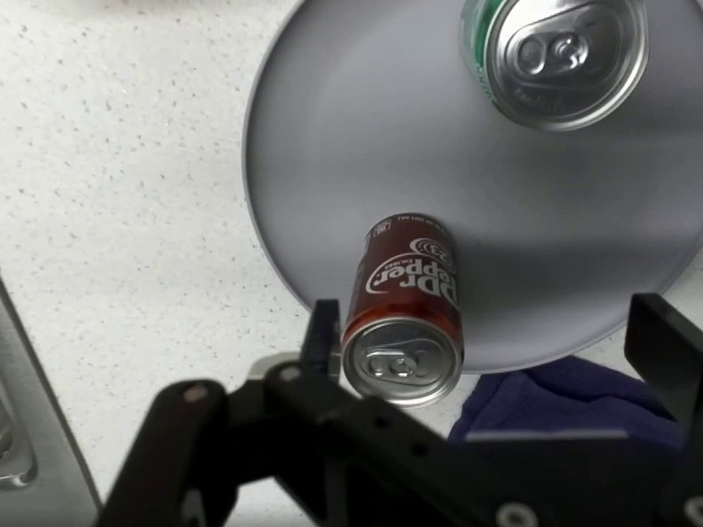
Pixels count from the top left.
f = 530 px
Tell me the distance from the camera to the red Dr Pepper can at pixel column 407, row 292. Report lengths in mm. Reply in plain English. Roughly 242 millimeters.
Checking: how far is the spot at pixel column 88, row 413 from my camera right now in mm? Reply in plain English. Roughly 424 millimeters from the viewpoint.
Compute the norm of the vector from the round grey plate at pixel column 363, row 147 to the red Dr Pepper can at pixel column 407, row 292. Report lengths in mm. Reply in plain English. Around 99 millimeters.
